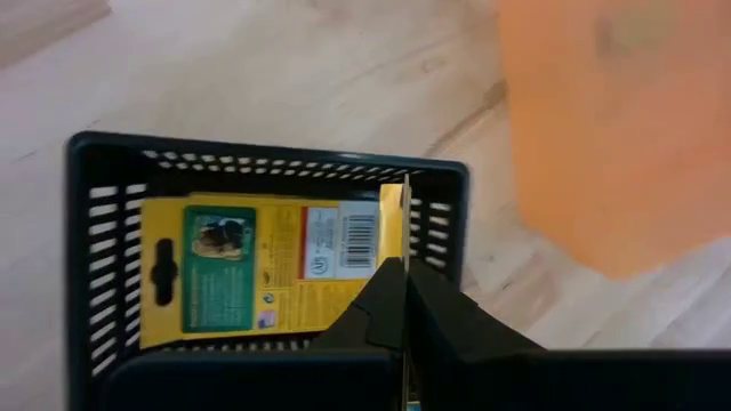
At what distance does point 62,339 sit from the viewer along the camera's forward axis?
170 mm

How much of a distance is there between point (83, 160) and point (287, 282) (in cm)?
9.9

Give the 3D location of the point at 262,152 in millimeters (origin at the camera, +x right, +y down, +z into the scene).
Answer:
(-39, -21, 136)

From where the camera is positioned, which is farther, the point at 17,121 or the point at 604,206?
the point at 604,206

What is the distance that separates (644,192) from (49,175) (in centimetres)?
35.9

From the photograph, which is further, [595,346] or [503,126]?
[595,346]

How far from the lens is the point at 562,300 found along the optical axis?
25.7 centimetres

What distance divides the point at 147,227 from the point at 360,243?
98 millimetres

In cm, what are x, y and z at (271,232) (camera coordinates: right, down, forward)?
(-4.7, 1.1, 17.9)

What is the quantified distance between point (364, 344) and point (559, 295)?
0.24m

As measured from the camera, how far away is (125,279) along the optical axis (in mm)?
148

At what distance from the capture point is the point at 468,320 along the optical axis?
7.0cm

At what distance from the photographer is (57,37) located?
15.6cm

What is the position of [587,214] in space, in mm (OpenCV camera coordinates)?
(152, 3, 255)

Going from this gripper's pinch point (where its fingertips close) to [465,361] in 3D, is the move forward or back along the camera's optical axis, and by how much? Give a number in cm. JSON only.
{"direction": "back", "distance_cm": 5.4}

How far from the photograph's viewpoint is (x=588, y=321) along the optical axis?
0.878 feet

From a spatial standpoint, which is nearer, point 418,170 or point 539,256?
point 418,170

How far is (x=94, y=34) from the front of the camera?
0.16 meters

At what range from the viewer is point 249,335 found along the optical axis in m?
0.18

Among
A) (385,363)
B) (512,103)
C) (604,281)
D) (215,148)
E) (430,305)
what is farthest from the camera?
(604,281)

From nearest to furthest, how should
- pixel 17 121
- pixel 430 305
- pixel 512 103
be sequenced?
pixel 430 305 < pixel 17 121 < pixel 512 103

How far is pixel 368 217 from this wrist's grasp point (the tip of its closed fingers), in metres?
0.09

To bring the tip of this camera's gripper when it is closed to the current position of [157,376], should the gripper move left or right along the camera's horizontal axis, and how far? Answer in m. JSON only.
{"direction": "left", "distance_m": 0.031}

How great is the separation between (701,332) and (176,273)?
399mm

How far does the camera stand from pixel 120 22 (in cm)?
16.2

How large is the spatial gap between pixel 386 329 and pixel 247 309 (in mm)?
134

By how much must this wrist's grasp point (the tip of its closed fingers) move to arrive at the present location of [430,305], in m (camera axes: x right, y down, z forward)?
(0.002, 0.001, -0.034)
